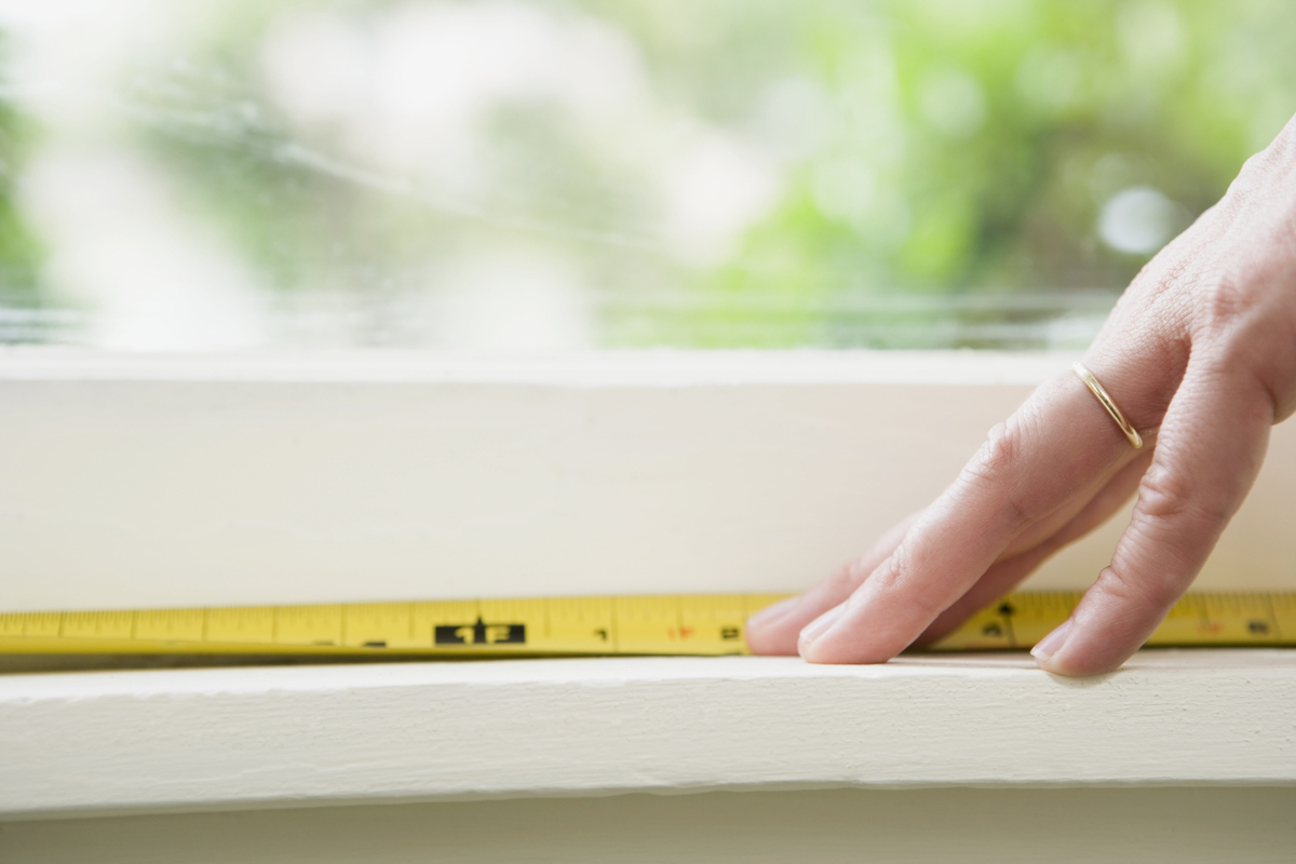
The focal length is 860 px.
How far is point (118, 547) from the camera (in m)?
0.190
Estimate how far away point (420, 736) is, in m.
0.144
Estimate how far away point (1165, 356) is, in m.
0.152
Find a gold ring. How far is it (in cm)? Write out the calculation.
Location: (1107, 403)
Opposite edges: (1076, 362), (1141, 446)
Size in pixels = sqrt((1141 - 1076)^2 + (446 - 362)^2) = 106 px
True size ≈ 1.9 cm
Distance = focal length * true size / size in pixels = 860 * 1.9 / 106 = 15.4 cm
